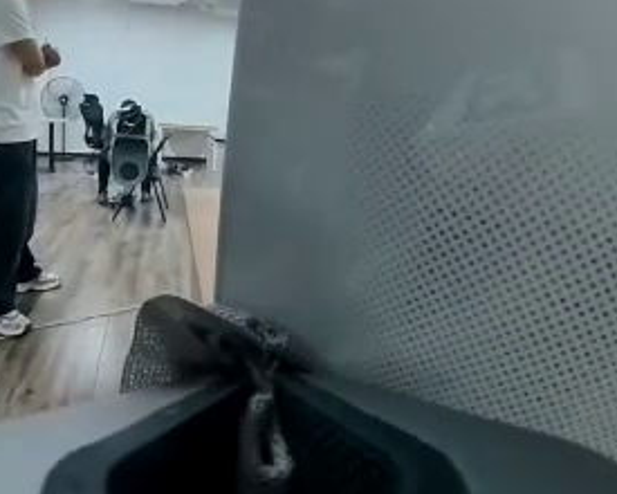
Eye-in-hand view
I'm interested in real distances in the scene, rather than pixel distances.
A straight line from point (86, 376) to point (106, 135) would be 235.5 centimetres long.
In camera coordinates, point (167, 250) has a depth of 229.8 centimetres.
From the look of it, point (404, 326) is 8.2 centimetres from the camera.
